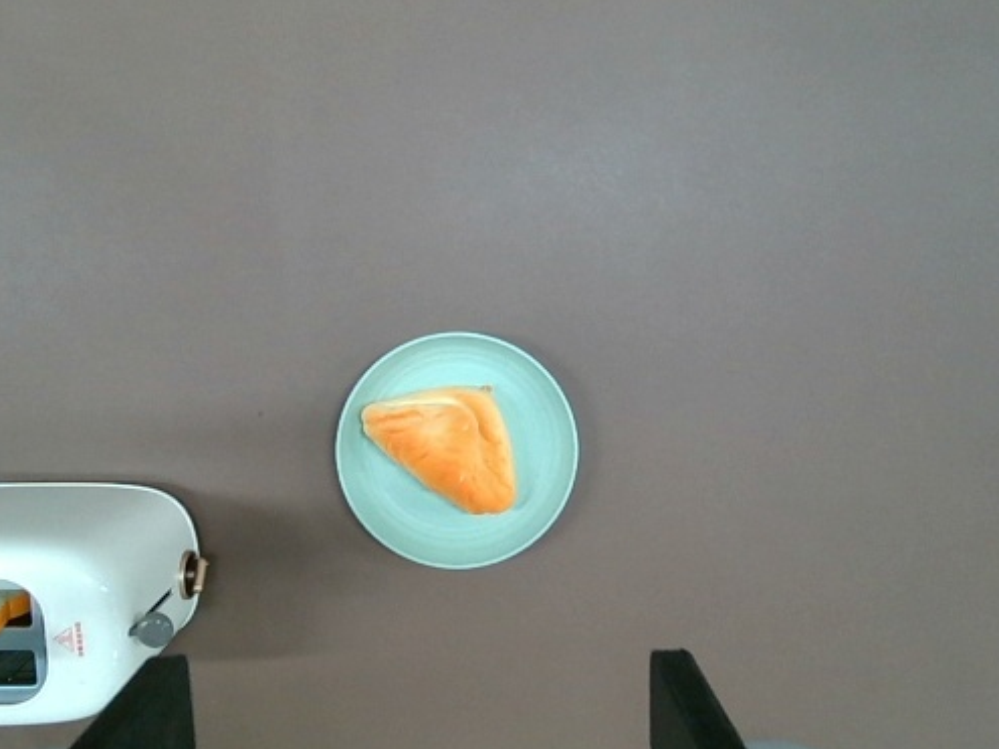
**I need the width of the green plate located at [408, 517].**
7.9 inches.

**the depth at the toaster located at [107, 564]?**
20.5 inches.

